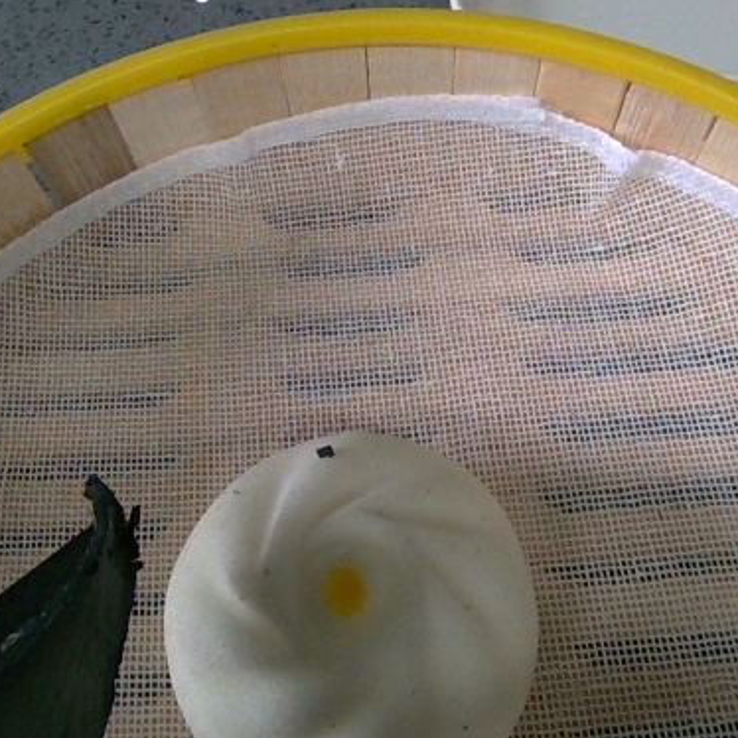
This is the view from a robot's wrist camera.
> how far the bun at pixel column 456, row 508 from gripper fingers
1.5cm.
